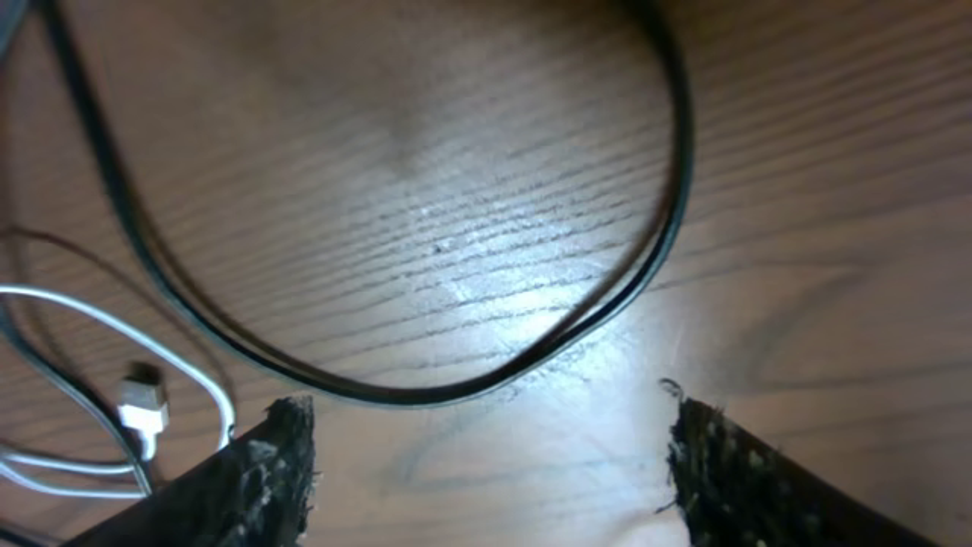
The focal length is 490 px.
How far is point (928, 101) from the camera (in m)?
0.13
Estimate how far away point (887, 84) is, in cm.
12.5
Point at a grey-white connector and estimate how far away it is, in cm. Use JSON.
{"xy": [143, 409], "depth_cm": 18.6}
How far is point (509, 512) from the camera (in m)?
0.22
